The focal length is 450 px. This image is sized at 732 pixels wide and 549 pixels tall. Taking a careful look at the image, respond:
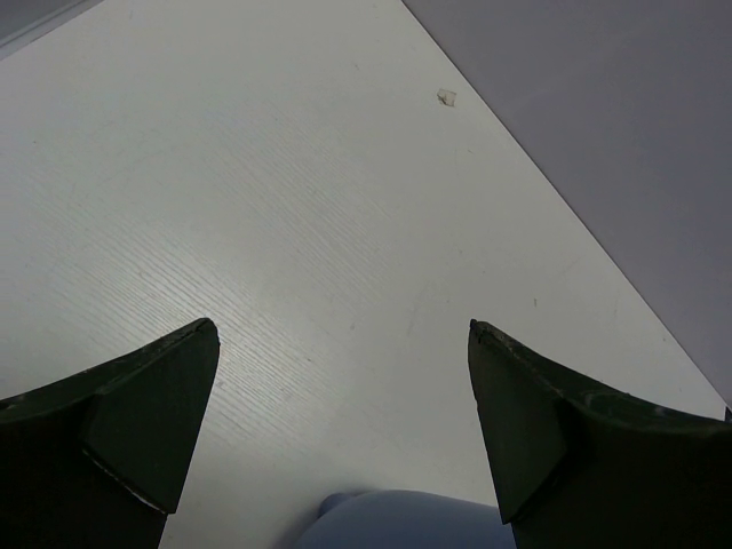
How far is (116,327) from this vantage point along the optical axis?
0.998ft

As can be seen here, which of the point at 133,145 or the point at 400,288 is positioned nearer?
the point at 133,145

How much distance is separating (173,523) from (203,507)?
0.80 inches

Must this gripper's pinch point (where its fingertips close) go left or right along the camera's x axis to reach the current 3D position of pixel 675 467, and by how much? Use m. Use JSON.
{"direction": "right", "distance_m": 0.043}

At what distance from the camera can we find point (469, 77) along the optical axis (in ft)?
1.802

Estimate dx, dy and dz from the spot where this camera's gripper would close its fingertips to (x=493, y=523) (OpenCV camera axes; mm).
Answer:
(74, 107, 76)

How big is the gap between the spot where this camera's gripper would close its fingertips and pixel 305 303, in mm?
235

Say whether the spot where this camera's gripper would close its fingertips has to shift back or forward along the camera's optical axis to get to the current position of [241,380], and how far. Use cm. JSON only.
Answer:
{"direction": "forward", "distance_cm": 19.2}

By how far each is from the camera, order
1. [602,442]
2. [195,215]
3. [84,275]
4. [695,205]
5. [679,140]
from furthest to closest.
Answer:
[695,205] → [679,140] → [195,215] → [84,275] → [602,442]

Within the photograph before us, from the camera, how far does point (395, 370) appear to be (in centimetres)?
41.5

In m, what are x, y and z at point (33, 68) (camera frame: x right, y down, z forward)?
(-0.225, -0.146, 0.308)

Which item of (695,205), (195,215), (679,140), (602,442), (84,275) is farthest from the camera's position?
(695,205)

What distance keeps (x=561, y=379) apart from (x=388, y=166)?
389 mm

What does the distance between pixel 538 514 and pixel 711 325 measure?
729 mm

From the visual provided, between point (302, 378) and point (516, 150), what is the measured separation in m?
0.408

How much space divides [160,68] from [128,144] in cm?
7.4

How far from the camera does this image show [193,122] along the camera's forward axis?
0.361 metres

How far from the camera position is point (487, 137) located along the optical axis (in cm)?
55.0

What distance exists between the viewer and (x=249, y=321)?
0.353 meters

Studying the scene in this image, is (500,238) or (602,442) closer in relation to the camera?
(602,442)

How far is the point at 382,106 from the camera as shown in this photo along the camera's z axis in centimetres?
47.0

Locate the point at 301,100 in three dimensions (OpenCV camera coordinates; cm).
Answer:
(-5.2, -16.7, 41.9)

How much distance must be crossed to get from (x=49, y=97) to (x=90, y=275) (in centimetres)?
12.9

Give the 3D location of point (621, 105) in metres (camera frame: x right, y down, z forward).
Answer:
(0.290, -0.190, 0.487)

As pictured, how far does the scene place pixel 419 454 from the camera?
1.348 ft

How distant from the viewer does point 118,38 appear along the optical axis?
1.124 feet

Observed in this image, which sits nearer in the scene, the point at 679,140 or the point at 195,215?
the point at 195,215
